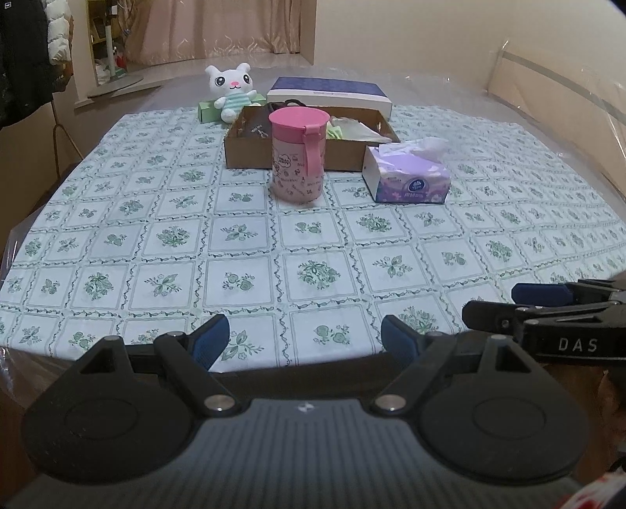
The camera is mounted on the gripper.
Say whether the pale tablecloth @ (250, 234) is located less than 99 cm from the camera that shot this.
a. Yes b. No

a. Yes

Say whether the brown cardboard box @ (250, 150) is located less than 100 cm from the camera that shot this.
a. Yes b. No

a. Yes

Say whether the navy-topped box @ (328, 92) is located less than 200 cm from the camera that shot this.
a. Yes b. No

a. Yes

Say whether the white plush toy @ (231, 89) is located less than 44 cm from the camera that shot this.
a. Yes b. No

b. No

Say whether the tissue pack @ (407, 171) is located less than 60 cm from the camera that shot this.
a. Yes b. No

a. Yes

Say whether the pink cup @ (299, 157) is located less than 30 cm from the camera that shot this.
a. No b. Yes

a. No

